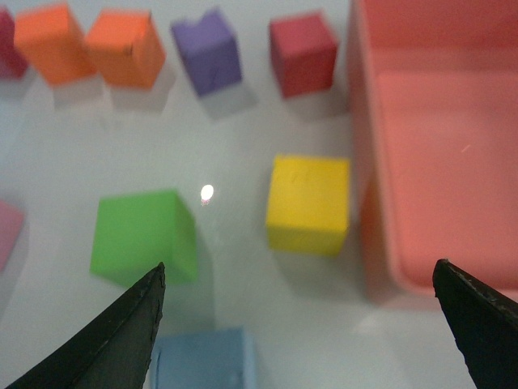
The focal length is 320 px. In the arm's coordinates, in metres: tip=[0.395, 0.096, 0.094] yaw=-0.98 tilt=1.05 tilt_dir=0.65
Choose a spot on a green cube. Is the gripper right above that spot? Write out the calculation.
Green cube: pixel (144, 235)
Going straight down, the gripper lands at: (288, 341)
Gap right in the picture: about -0.103 m
Gap up in the picture: about 0.063 m
Picture right, in the arm's axes = (cos(yaw), sin(yaw)) = (cos(-0.98), sin(-0.98)) = (0.557, -0.830)
Picture up, in the arm's axes = (-sin(yaw), cos(yaw)) = (0.830, 0.557)
Move = gap right * picture right + gap up * picture up = -0.103 * (0.557, -0.830) + 0.063 * (0.830, 0.557) = (-0.005, 0.121) m
New position = tip + move = (0.395, 0.096) + (-0.005, 0.121) = (0.390, 0.217) m
Distance to move = sqrt((-0.005)^2 + 0.121^2) = 0.121 m
Lined up (within 0.02 m)? 0.121 >= 0.02, so no
